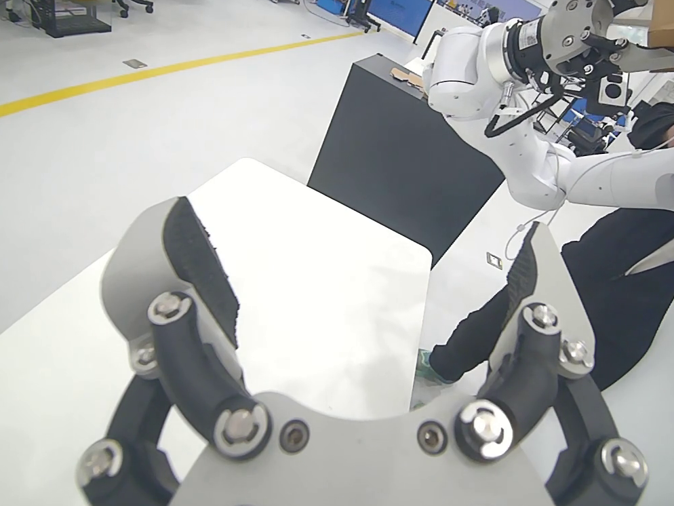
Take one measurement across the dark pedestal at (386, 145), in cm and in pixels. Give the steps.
Actual size ≈ 71.1 cm
Opposite edges: (334, 112), (481, 207)
Apparent size = sqrt((481 - 334)^2 + (207 - 112)^2) = 175 px
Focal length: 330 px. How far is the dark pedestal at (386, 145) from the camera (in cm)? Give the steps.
Distance from the camera = focal length * actual size / apparent size = 330 * 71.1 / 175 = 134.1 cm
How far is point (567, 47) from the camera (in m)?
0.306
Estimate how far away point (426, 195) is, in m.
1.362
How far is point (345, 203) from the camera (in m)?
1.506
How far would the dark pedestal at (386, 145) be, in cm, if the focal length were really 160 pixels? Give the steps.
Distance from the camera = focal length * actual size / apparent size = 160 * 71.1 / 175 = 65.0 cm
